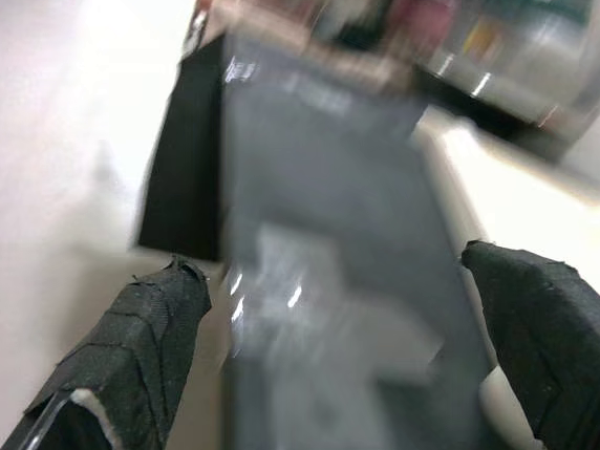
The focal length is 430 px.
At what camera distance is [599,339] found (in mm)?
63

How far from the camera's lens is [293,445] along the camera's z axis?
0.210 meters

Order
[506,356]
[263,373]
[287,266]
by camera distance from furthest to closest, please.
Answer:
[287,266], [263,373], [506,356]

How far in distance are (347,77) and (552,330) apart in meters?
0.838

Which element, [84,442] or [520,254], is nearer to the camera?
[84,442]

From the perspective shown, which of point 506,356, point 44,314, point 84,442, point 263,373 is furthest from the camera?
point 44,314

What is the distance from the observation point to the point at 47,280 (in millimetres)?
900

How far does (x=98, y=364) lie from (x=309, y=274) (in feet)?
0.868

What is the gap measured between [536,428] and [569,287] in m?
0.027

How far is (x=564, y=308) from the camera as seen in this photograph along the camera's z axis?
0.070 m

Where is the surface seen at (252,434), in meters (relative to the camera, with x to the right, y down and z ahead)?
(-0.023, 0.100, 0.204)

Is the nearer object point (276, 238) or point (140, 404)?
point (140, 404)

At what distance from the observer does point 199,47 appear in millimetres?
780

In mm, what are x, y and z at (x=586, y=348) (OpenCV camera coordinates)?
(45, 19, 65)

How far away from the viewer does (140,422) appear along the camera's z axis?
0.070 meters

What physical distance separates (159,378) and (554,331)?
0.228 feet

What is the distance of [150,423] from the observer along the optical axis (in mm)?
73

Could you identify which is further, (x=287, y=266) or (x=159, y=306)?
(x=287, y=266)

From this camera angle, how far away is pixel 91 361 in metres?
0.065

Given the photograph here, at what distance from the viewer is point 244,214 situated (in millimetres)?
349

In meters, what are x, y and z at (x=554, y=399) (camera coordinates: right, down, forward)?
(0.044, 0.030, 0.072)
